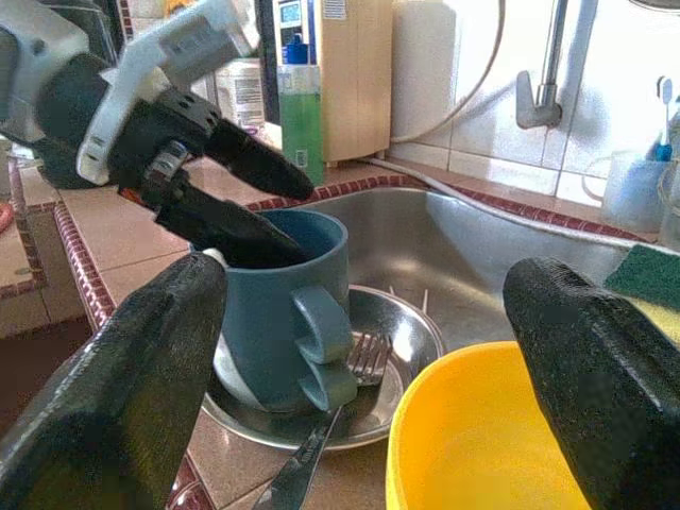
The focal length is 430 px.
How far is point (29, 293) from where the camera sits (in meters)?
0.595

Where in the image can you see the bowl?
(478, 436)

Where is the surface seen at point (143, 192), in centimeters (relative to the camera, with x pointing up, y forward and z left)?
(2.6, 19.4, 8.9)

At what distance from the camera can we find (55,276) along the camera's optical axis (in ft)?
1.993

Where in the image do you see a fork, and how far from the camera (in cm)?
[319,436], 18.4 cm

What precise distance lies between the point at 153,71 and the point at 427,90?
596 millimetres

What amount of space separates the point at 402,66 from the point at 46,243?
61.3 cm

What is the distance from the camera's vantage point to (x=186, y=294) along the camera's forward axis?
0.251 feet

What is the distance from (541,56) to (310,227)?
18.38 inches

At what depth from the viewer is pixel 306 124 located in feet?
1.956

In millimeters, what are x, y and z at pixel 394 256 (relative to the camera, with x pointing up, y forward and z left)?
(-11, 691, -87)

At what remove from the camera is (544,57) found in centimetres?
51.7

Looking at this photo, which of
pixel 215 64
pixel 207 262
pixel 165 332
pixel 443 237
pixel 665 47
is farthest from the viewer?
pixel 443 237

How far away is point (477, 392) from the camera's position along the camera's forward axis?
0.541 feet

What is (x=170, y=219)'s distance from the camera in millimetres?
201

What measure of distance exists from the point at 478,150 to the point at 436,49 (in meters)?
0.174

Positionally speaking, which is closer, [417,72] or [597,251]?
[597,251]

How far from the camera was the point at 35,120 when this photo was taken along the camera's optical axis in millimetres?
195

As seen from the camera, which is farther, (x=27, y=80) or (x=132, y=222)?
(x=132, y=222)
